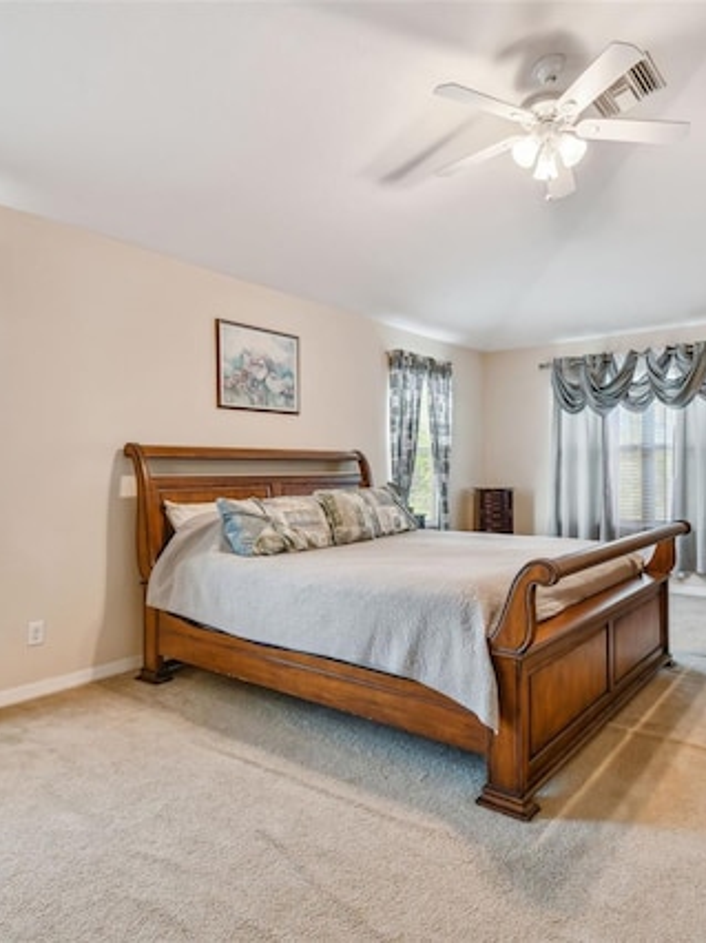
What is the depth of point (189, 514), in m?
3.480
